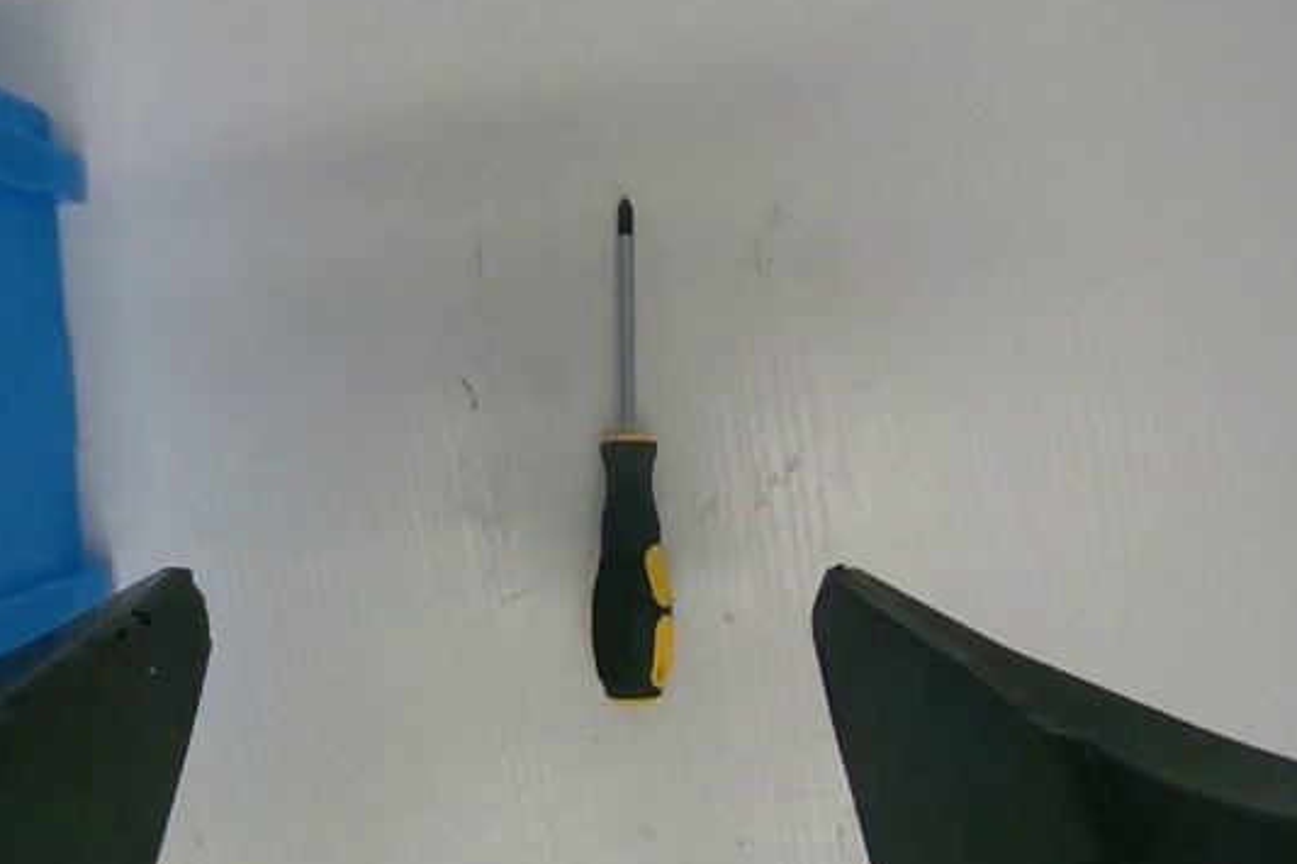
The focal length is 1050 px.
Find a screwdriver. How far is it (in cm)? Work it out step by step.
Location: (631, 587)
Opposite edges: (632, 222), (632, 702)
Size in the image = 702 - 222 = 480 px
True size ≈ 14.9 cm
Depth = focal length · true size / size in the image = 1050 · 14.9 / 480 = 32.6 cm
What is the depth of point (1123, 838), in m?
0.075
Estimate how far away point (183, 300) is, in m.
0.347
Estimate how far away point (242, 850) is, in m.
0.363
